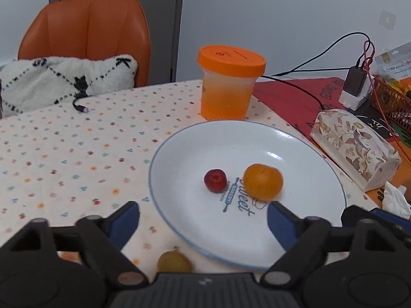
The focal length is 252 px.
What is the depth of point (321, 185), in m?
0.259
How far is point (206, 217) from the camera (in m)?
0.235
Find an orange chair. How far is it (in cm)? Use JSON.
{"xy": [85, 35], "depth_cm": 71.4}
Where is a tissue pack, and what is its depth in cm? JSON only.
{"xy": [355, 146], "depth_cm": 29.8}
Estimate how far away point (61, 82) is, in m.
0.629
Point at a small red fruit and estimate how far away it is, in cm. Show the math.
Position in the image: (215, 180)
Endpoints: (214, 169), (217, 193)
Apparent size = sqrt((217 - 214)^2 + (193 - 169)^2) = 24 px
Physical size: about 2.5 cm
Depth = focal length * physical size / apparent size = 252 * 2.5 / 24 = 26.2 cm
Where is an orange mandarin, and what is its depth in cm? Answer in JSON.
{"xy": [263, 181], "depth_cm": 23.9}
